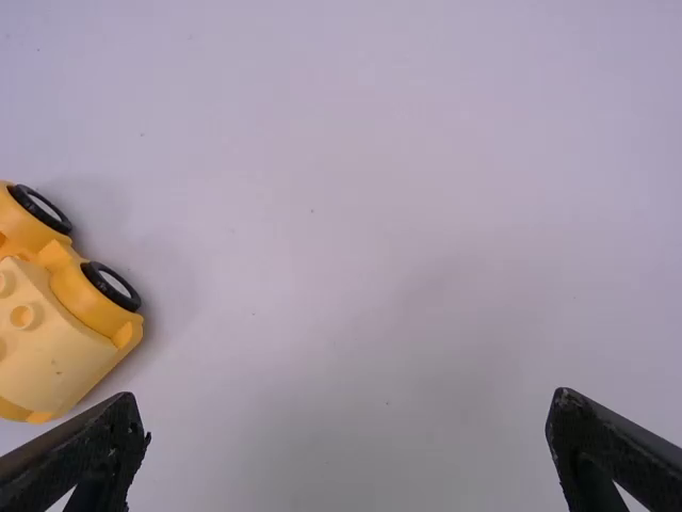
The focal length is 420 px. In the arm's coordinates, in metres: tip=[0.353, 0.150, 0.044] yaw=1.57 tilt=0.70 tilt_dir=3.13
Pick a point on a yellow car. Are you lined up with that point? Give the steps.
Yellow car: pixel (53, 346)
Where the gripper would land if lowered vertically: (345, 391)
Gap right in the picture ≈ -0.099 m
Gap up in the picture ≈ 0.018 m
Picture right, in the arm's axes = (cos(yaw), sin(yaw)) = (cos(1.57), sin(1.57)) = (0.001, 1.000)
Picture up, in the arm's axes = (-sin(yaw), cos(yaw)) = (-1.000, 0.001)
Move = gap right · picture right + gap up · picture up = -0.099 · (0.001, 1.000) + 0.018 · (-1.000, 0.001) = (-0.018, -0.099) m
Target = tip + move = (0.353, 0.150) + (-0.018, -0.099) = (0.335, 0.051) m
Length of the move = √((-0.018)² + (-0.099)²) = 0.101 m
Lined up (within 0.02 m)? 0.101 ≥ 0.02, so no
